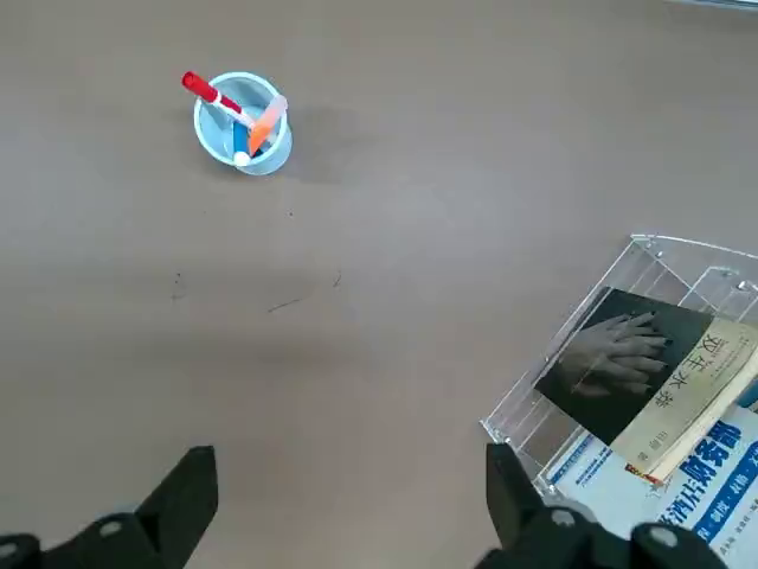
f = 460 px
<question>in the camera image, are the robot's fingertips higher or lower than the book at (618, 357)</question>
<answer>lower</answer>
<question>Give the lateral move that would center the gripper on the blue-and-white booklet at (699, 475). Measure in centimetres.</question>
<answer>28.8 cm to the right</answer>
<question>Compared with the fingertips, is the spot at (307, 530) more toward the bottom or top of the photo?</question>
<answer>bottom</answer>
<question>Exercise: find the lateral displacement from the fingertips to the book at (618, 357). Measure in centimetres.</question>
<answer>27.0 cm to the right</answer>
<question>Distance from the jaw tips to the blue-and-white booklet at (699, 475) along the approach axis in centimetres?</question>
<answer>23.1 cm</answer>
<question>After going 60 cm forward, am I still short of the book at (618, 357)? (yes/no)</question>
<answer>no</answer>
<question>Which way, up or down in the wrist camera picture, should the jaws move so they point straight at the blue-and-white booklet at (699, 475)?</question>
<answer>down</answer>
